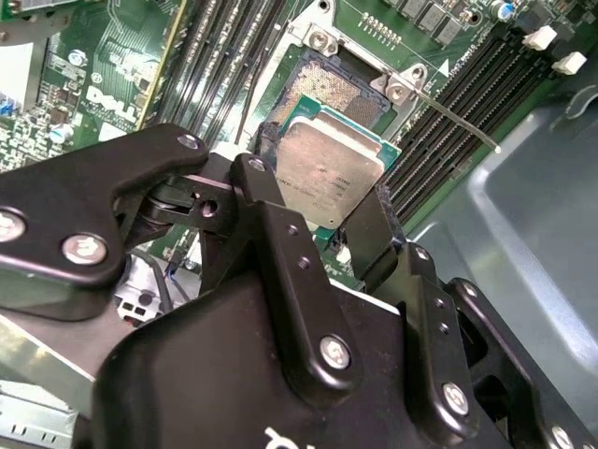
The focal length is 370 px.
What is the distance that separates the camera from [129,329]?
0.07 metres

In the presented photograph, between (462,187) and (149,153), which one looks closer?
(149,153)

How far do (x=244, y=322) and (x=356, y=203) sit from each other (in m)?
0.10

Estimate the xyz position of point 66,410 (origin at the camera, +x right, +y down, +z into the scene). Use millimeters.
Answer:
(-145, 118, 231)

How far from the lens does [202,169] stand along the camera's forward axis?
0.355 ft

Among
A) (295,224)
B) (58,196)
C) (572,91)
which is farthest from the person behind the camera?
(572,91)

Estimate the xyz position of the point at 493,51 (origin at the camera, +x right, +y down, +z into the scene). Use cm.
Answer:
(9.4, -8.2, 17.5)

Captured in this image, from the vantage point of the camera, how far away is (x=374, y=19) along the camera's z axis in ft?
0.56

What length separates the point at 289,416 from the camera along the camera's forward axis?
5.9cm

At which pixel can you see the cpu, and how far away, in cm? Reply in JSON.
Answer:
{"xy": [329, 183], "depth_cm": 15.3}

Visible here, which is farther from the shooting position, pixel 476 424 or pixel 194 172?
pixel 194 172

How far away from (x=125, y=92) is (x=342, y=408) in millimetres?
190

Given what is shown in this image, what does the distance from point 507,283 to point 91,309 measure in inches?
6.41

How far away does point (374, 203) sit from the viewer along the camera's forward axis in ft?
0.49

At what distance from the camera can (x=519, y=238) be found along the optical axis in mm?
169

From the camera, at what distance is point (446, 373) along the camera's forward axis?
0.08m

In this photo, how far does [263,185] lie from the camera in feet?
0.35

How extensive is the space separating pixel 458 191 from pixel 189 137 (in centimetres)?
16.8
